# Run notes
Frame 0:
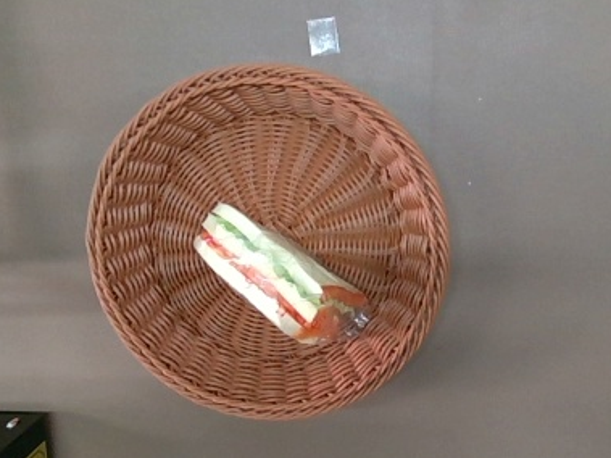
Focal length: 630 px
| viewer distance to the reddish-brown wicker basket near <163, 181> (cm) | 55.6 |
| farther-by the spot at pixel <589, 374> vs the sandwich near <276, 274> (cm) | 8.1 |
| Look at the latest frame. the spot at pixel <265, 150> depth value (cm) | 54.0 |
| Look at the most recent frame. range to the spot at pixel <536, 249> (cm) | 53.9 |
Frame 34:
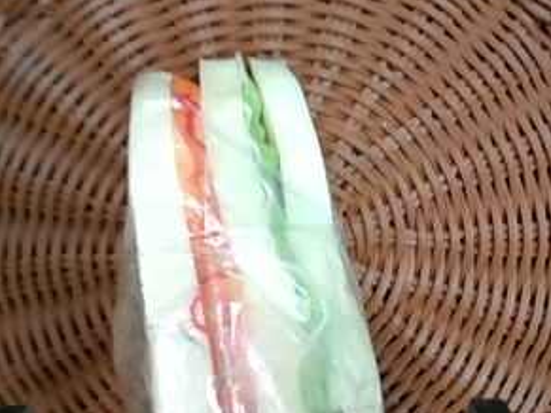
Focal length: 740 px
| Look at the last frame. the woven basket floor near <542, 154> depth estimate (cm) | 23.4 |
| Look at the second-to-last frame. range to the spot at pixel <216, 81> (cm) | 49.6 |
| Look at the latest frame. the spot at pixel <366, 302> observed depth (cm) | 23.7 |
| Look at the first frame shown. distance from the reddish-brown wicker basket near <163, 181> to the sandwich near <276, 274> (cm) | 15.4 |
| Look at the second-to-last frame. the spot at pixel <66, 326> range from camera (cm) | 59.9 |
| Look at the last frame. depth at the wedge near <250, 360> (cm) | 15.6 |
